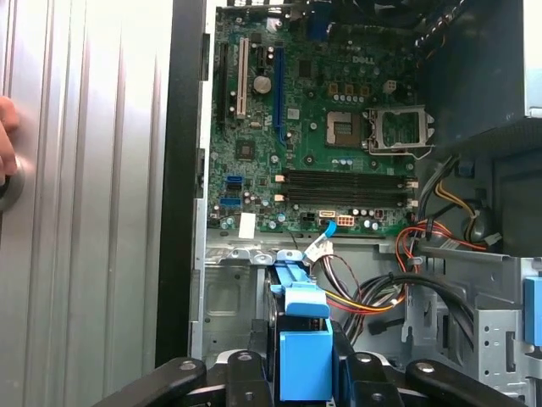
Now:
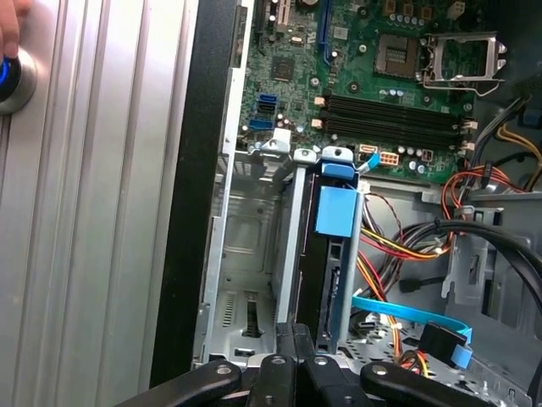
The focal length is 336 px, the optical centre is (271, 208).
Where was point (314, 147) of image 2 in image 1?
[280, 216]
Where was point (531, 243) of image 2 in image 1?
[466, 293]
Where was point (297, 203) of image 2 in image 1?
[260, 298]
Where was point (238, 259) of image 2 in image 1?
[221, 321]
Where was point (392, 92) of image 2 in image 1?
[342, 162]
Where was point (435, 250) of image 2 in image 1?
[391, 301]
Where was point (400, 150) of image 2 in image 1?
[355, 212]
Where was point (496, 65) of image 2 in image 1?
[427, 133]
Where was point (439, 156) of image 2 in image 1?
[390, 212]
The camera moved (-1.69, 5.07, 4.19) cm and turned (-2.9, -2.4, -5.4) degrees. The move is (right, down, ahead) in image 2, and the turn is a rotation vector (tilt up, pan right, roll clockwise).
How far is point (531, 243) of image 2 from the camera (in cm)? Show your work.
In image 1: (466, 293)
Lens distortion: small
Without the rotation = (466, 293) rotated by (2.9, 2.4, 5.4) degrees = (474, 296)
Shift in x = 474 − 531 = -57 px
Pixels from centre = 474 − 271 = 203 px
Depth = (focal length × move right − pixels from centre × move ahead) / shift = (336 × (-1.69) − 203 × 4.19) / (-57) = (-567.84 − 850.57) / (-57) = -1418.41 / (-57) = 24.9 cm
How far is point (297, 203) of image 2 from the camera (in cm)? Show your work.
In image 1: (260, 298)
Lens distortion: small
Without the rotation = (260, 298) rotated by (2.9, 2.4, 5.4) degrees = (267, 279)
Shift in y = 279 − 203 = 76 px
Pixels from centre = 279 − 208 = 71 px
Depth = (focal length × move down − pixels from centre × move ahead) / shift = (336 × 5.07 − 71 × 4.19) / 76 = (1703.52 − 297.49) / 76 = 1406.03 / 76 = 18.5 cm
